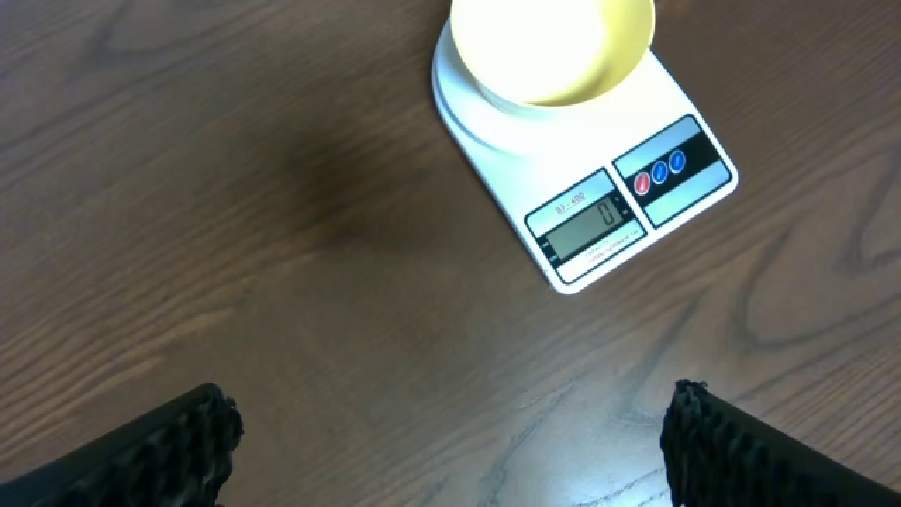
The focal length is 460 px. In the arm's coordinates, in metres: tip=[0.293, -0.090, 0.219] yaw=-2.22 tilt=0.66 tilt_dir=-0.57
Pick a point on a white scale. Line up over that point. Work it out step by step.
White scale: at (599, 178)
Spot straight below the gripper: (471, 369)
Error right in the image ≈ 0.087 m
Error up in the image ≈ 0.129 m
Image right, in the arm's axes = (cos(yaw), sin(yaw)) = (cos(-2.22), sin(-2.22)) = (-0.605, -0.797)
Image up, in the arm's axes = (-sin(yaw), cos(yaw)) = (0.797, -0.605)
Move = error right * image right + error up * image up = 0.087 * (-0.605, -0.797) + 0.129 * (0.797, -0.605) = (0.050, -0.147) m
New position = tip + move = (0.293, -0.090) + (0.050, -0.147) = (0.343, -0.237) m
Length of the move = sqrt(0.050^2 + (-0.147)^2) = 0.155 m
Lined up to begin with (within 0.02 m)? 0.155 >= 0.02, so no
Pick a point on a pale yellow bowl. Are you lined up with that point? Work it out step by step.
Pale yellow bowl: at (549, 49)
Spot straight below the gripper: (471, 369)
Error right in the image ≈ 0.052 m
Error up in the image ≈ 0.211 m
Image right, in the arm's axes = (cos(yaw), sin(yaw)) = (cos(-2.22), sin(-2.22)) = (-0.605, -0.797)
Image up, in the arm's axes = (-sin(yaw), cos(yaw)) = (0.797, -0.605)
Move = error right * image right + error up * image up = 0.052 * (-0.605, -0.797) + 0.211 * (0.797, -0.605) = (0.137, -0.169) m
New position = tip + move = (0.293, -0.090) + (0.137, -0.169) = (0.430, -0.259) m
Length of the move = sqrt(0.137^2 + (-0.169)^2) = 0.218 m
Lined up (within 0.02 m)? 0.218 >= 0.02, so no
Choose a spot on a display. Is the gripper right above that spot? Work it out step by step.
Display: at (599, 218)
Spot straight below the gripper: (471, 369)
Error right in the image ≈ 0.087 m
Error up in the image ≈ 0.101 m
Image right, in the arm's axes = (cos(yaw), sin(yaw)) = (cos(-2.22), sin(-2.22)) = (-0.605, -0.797)
Image up, in the arm's axes = (-sin(yaw), cos(yaw)) = (0.797, -0.605)
Move = error right * image right + error up * image up = 0.087 * (-0.605, -0.797) + 0.101 * (0.797, -0.605) = (0.028, -0.130) m
New position = tip + move = (0.293, -0.090) + (0.028, -0.130) = (0.321, -0.220) m
Length of the move = sqrt(0.028^2 + (-0.130)^2) = 0.133 m
Lined up (within 0.02 m)? 0.133 >= 0.02, so no
